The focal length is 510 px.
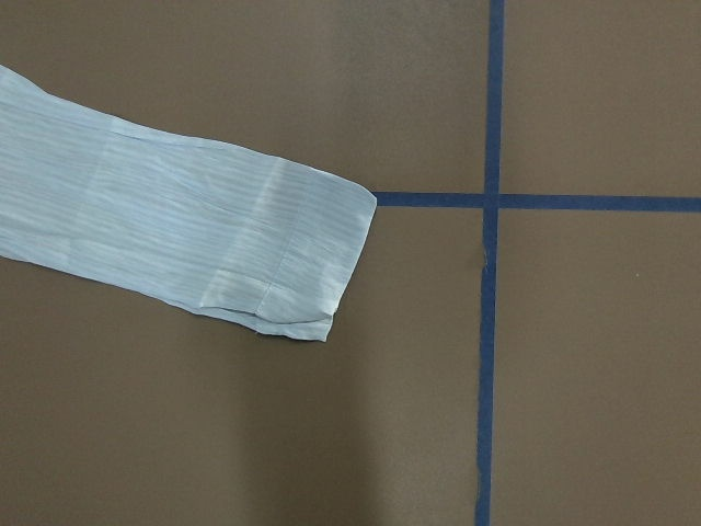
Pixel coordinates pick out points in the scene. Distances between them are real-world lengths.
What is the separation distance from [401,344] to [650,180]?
0.659 ft

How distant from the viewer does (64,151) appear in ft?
1.218

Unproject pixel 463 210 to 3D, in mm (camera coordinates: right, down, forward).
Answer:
(77, -35, 349)

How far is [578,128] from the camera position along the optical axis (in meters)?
0.344

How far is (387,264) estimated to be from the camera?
1.158ft

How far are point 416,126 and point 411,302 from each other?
0.123 m

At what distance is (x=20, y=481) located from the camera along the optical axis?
0.368m

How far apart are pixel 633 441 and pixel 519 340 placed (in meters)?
0.100

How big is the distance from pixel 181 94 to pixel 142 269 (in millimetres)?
129

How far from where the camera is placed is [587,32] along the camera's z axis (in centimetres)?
34.5

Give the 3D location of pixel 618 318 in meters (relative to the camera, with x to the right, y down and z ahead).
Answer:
(0.179, 0.038, 0.340)

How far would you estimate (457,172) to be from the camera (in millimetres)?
350

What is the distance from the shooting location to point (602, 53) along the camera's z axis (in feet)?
1.129

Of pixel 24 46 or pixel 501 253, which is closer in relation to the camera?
pixel 501 253

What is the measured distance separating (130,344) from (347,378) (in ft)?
0.520

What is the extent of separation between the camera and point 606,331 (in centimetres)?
34.0

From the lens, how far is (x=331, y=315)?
349mm

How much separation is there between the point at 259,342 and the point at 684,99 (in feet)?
1.098

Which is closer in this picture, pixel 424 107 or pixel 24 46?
pixel 424 107

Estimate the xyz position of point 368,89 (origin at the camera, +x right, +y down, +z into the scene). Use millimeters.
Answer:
(12, -121, 356)

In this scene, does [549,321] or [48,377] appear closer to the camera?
[549,321]
